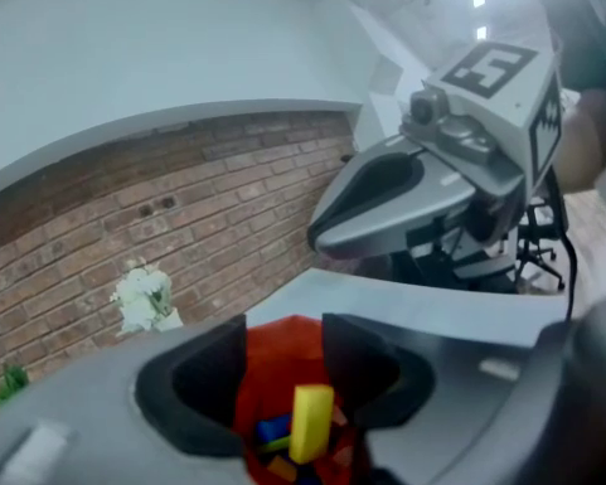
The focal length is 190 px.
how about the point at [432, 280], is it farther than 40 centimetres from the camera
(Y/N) Y
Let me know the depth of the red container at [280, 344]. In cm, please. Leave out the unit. 20
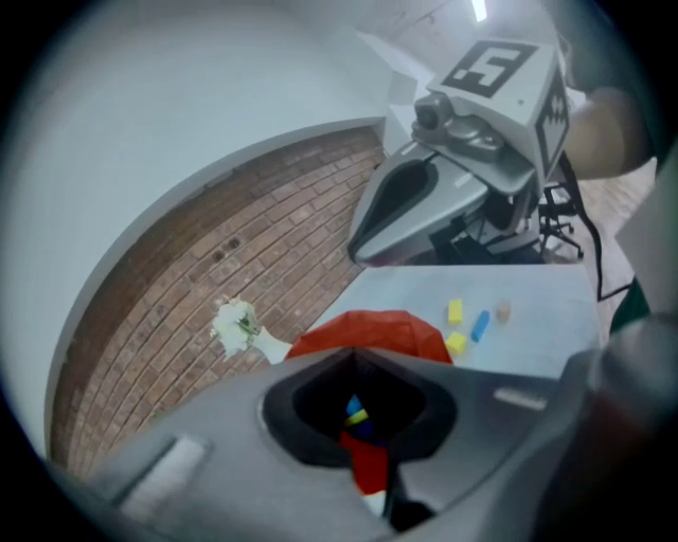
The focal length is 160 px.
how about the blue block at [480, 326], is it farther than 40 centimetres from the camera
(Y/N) N
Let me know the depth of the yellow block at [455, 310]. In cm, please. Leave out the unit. 33
